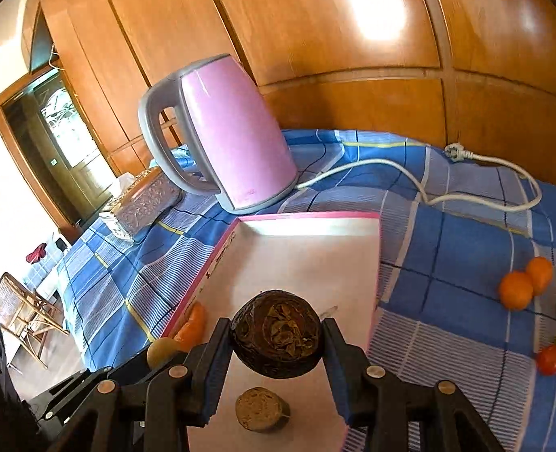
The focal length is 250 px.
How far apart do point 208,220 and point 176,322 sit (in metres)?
0.218

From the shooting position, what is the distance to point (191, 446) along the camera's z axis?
5.45 inches

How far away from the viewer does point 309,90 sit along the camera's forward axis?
0.431 m

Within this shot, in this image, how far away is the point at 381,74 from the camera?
1.113 ft

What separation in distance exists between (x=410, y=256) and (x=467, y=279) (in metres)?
0.068

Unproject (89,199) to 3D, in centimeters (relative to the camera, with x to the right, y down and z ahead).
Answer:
(-298.5, -53.1, 312.1)

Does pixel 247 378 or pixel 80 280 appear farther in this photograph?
pixel 80 280

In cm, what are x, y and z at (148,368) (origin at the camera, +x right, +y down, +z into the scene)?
(-9.6, 10.1, 14.2)

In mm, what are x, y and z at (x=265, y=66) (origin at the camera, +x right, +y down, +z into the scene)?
(-25, -331, 438)

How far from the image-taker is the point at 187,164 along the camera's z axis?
75.1 centimetres

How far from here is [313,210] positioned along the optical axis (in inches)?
12.63

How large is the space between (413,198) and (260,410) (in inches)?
11.61

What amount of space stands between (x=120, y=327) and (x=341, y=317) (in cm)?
29.2

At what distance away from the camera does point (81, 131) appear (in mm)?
2789

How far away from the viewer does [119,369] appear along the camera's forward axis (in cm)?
12.4

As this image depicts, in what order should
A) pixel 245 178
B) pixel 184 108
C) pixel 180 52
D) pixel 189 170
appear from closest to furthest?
pixel 184 108
pixel 245 178
pixel 180 52
pixel 189 170

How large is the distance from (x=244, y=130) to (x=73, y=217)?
13.332ft

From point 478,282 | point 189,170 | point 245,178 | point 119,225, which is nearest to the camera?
point 478,282

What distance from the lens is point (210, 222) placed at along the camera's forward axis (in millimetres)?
411

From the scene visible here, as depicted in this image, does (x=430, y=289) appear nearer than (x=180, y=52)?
Yes

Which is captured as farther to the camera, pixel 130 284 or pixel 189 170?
pixel 189 170

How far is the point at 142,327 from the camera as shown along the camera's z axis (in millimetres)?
265

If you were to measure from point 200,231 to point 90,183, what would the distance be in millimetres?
3983
